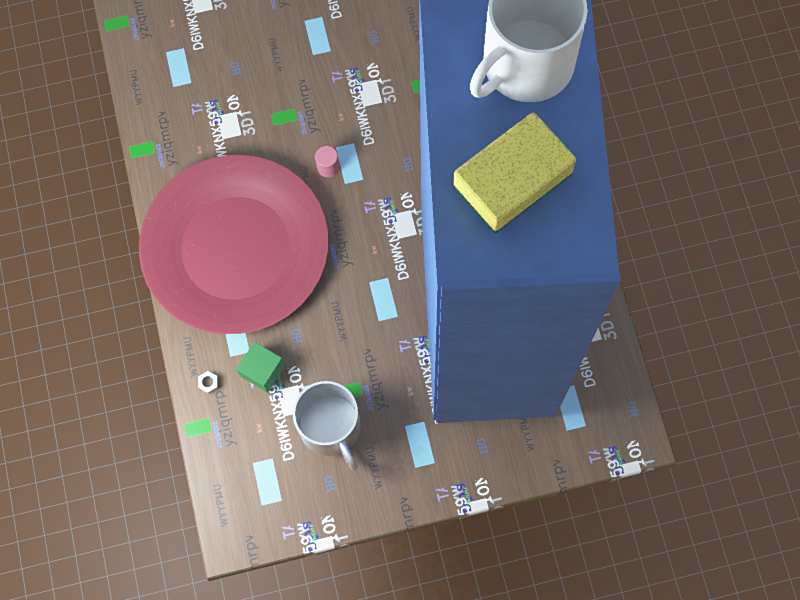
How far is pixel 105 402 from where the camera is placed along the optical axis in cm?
239.9

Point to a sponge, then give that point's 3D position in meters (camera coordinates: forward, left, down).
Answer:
(514, 172), at (1.170, -0.103, -0.115)

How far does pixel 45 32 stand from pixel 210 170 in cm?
95.1

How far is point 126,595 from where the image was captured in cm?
229.8

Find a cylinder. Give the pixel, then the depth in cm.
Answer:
(327, 161), 183.4 cm

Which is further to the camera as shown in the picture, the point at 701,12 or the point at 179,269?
the point at 701,12

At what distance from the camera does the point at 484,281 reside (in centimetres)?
117.9

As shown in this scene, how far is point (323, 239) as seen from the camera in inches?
71.69

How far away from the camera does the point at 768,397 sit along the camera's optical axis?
237.8 cm

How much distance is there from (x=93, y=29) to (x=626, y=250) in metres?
1.152

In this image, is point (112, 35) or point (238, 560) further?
point (112, 35)

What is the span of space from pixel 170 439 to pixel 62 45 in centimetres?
84.2

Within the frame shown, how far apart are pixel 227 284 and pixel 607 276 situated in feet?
2.548

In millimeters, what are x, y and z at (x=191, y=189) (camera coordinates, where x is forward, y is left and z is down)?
(1856, 298, -158)

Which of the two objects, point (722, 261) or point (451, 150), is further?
point (722, 261)

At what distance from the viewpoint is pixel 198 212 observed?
1.856 meters

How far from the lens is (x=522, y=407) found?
1695mm

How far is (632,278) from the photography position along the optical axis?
8.033 ft

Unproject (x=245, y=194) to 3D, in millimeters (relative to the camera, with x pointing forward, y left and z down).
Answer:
(1862, 221, -151)
